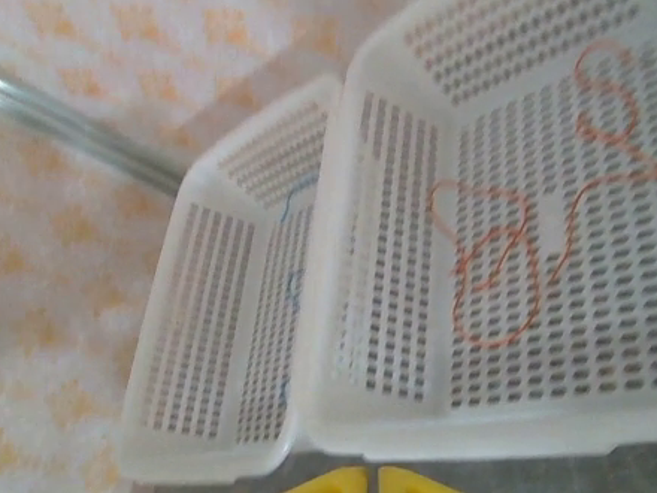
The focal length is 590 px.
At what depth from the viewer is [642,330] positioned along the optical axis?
32.8 centimetres

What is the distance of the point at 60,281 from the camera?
0.748 meters

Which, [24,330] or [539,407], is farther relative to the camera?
[24,330]

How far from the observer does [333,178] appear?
0.456 m

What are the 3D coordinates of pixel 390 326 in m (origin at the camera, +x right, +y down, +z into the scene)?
(0.046, 0.059, 0.424)

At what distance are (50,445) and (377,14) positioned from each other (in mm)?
599

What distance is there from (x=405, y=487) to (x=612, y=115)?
39.9 centimetres

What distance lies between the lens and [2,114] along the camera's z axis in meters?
0.751

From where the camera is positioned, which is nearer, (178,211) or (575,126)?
(575,126)

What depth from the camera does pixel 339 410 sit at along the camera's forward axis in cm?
37.5

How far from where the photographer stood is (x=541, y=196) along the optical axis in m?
0.424

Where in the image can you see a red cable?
(492,262)

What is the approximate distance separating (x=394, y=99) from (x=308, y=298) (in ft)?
0.650

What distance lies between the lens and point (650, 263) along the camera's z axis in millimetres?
347

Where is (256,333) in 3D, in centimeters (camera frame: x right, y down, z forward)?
(-7.7, 9.4, 63.2)

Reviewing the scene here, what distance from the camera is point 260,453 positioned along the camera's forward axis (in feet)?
1.283

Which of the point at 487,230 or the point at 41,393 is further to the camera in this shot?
the point at 41,393

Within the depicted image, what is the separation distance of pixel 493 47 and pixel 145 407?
45.4 centimetres
